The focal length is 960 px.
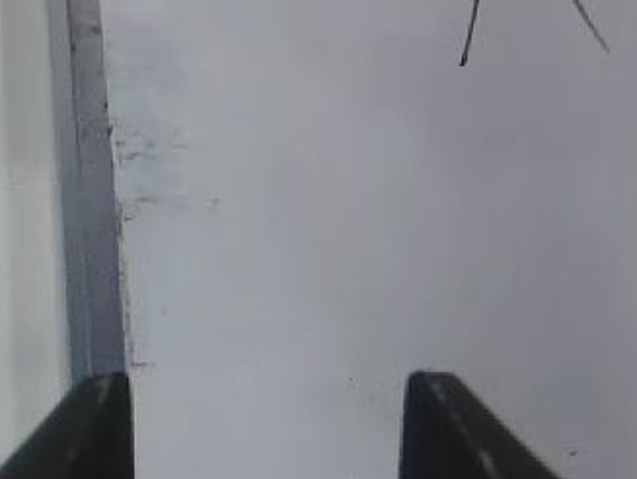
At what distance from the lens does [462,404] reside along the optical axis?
0.356 ft

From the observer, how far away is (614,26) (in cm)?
38.1

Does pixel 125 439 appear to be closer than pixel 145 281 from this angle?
Yes

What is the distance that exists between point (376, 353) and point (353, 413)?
2.1cm

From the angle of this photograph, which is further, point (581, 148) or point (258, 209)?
point (581, 148)

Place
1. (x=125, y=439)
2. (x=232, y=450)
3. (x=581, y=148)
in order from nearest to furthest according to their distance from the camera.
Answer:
(x=125, y=439)
(x=232, y=450)
(x=581, y=148)

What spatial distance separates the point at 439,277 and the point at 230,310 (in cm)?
7.3

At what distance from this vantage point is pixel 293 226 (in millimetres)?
319

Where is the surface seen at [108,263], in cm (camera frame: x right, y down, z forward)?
(-6.6, 0.8, 29.8)

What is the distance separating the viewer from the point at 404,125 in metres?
0.342

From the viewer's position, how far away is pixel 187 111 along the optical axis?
321mm

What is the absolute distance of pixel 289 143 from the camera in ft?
1.076

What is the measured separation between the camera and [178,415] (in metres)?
0.291

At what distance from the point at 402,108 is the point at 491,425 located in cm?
24.9

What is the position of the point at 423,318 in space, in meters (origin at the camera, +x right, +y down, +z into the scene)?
(0.035, 0.026, 0.322)

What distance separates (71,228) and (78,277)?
1.6cm

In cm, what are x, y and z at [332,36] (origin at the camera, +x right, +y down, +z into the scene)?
(0.5, -7.4, 34.5)

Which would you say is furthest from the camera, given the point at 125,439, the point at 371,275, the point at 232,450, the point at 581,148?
the point at 581,148

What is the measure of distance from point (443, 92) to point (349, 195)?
0.057m

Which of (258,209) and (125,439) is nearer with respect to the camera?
(125,439)

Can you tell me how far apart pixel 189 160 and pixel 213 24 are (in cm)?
5.3

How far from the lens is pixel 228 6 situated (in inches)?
13.27

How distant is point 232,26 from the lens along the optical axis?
1.100ft
